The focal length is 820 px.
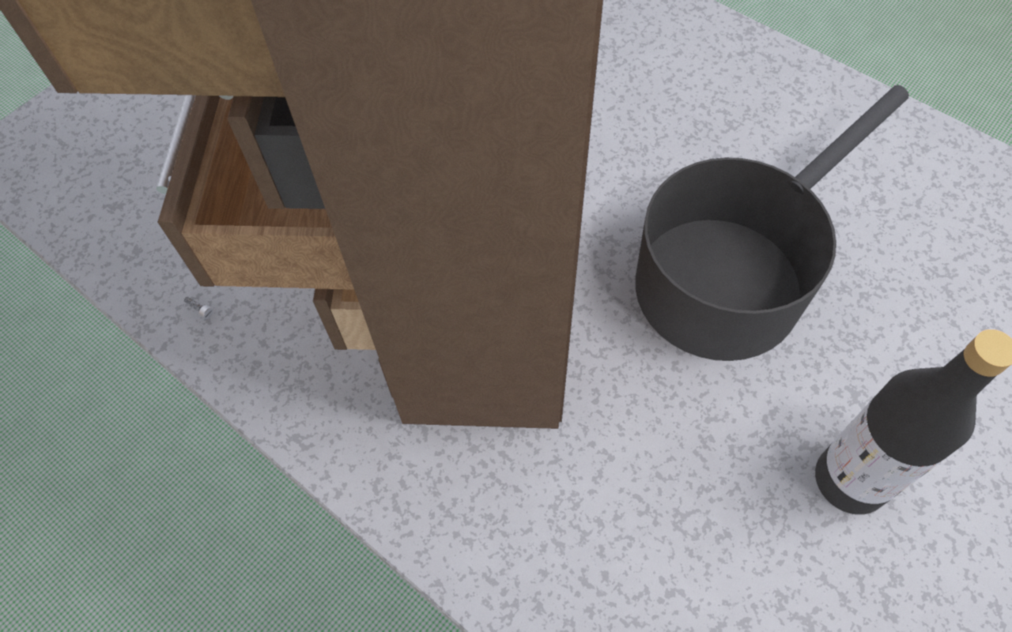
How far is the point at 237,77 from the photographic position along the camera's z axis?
48.6 centimetres

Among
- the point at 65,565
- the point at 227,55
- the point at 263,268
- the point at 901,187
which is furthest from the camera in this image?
the point at 65,565

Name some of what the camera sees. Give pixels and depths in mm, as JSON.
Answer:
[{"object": "pot", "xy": [741, 247], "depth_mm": 993}, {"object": "bottle", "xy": [909, 427], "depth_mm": 673}]

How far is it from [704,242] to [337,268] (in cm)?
50.3

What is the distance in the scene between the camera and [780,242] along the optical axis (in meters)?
0.982

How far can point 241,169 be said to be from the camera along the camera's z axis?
73.3cm

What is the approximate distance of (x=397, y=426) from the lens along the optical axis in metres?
0.895

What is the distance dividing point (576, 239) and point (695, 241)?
0.450 m

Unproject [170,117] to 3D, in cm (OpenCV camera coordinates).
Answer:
(-45.7, -27.1, 112.1)

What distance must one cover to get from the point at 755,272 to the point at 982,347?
39.2 cm

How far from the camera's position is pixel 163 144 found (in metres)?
1.098

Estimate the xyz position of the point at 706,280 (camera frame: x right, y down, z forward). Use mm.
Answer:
(236, -42, 972)

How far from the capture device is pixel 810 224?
36.01 inches

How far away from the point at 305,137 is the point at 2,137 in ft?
2.768

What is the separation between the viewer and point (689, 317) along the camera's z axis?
0.866 meters

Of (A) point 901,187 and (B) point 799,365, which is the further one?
(A) point 901,187

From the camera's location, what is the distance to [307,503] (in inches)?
63.77

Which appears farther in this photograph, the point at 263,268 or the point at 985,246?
the point at 985,246
